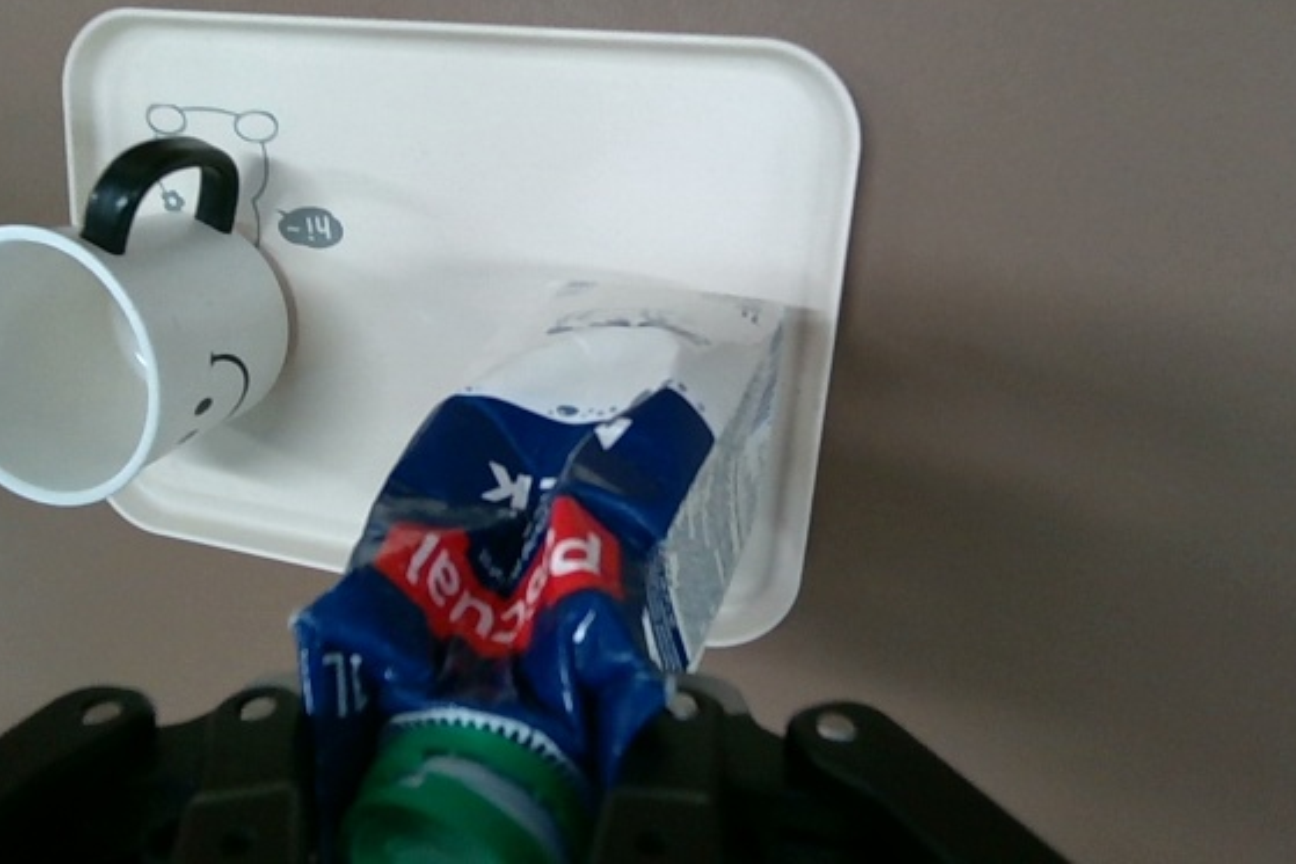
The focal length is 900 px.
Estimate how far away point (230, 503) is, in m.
0.391
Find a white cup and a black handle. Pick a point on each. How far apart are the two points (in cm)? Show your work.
White cup: pixel (89, 348), depth ≈ 34.7 cm
Black handle: pixel (119, 193), depth ≈ 28.7 cm
Offset across the image ≈ 6.8 cm
Depth offset = 34.7 - 28.7 = 6.0 cm
Total distance = √(offset across the image² + depth offset²) = √(6.8² + 6.0²) = 9.1 cm
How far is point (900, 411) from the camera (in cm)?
31.3
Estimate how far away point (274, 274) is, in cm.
36.3
